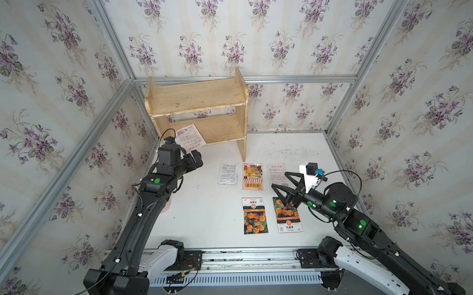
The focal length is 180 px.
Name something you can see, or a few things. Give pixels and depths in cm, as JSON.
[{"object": "orange marigold seed packet", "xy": [255, 221], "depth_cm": 84.6}, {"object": "white printed seed packet", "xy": [228, 172], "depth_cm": 102.2}]
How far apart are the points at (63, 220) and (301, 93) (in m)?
1.207
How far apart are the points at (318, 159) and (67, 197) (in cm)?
118.0
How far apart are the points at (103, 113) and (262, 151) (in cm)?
82.8
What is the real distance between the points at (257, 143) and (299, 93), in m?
0.393
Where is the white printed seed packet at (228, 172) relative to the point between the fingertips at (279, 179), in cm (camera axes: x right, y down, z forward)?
-19.6, 2.5, 38.5
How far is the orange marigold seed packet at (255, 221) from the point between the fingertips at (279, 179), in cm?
32.0
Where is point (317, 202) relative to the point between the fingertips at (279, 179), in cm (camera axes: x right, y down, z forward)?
9.4, 5.6, -9.3
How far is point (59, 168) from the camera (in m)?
0.583
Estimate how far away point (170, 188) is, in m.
0.505
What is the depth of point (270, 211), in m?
0.885
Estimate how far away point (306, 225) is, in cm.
83.9
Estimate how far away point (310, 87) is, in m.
1.038
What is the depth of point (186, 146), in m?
0.867
